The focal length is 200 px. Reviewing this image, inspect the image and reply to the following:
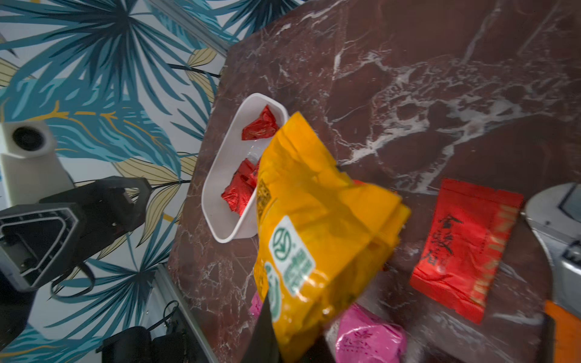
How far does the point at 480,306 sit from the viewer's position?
0.174 m

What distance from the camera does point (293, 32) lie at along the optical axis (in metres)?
0.451

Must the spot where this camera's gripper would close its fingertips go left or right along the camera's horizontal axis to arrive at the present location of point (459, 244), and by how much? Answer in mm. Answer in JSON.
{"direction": "right", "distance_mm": 159}

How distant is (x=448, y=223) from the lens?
193mm

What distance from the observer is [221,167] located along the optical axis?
43.7cm

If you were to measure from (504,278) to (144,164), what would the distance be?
0.776m

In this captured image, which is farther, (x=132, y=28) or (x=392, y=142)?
(x=132, y=28)

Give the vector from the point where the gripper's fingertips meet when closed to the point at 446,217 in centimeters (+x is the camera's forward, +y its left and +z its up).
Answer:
(10.0, -15.4, 1.6)

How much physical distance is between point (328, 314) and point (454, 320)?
213 millimetres

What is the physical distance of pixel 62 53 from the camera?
18.89 inches

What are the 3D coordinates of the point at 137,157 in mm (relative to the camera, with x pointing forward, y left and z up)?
(612, 442, 59)

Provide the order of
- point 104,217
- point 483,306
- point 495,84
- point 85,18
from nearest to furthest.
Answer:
point 483,306 < point 495,84 < point 104,217 < point 85,18

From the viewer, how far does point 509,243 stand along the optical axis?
0.174 meters

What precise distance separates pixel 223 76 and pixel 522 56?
0.668m

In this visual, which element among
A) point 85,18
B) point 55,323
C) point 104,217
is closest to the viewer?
point 104,217

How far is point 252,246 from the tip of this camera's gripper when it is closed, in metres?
0.312

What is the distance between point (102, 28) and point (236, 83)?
35.0 cm

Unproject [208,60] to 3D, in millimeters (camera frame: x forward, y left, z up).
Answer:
(715, 270, 387)

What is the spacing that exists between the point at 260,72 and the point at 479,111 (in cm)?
44.2

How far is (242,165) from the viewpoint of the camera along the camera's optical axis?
43.0 cm

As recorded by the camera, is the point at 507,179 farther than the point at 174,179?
No

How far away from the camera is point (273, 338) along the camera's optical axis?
0.064m

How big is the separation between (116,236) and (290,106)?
33.2cm

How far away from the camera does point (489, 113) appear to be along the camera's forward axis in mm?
199

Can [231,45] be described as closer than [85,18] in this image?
No

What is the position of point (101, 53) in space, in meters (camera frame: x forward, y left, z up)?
(0.527, 0.475, 0.303)

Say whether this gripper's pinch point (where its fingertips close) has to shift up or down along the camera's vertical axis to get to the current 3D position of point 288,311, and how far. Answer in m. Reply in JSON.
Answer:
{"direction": "up", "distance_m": 0.017}
